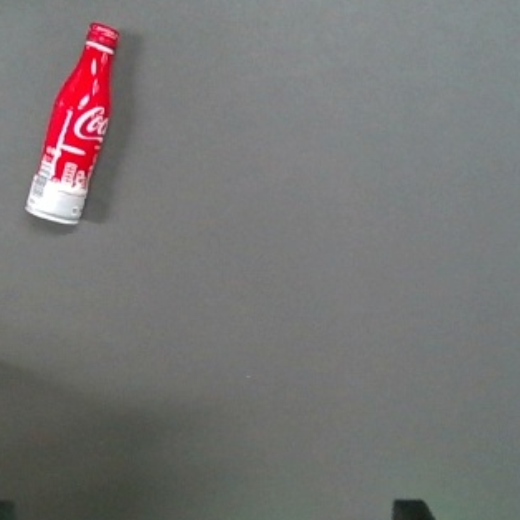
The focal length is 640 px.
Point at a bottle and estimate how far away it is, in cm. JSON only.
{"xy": [73, 134], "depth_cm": 59.2}
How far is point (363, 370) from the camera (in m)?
0.690
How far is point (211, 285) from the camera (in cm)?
66.8
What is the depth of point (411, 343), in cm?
68.5
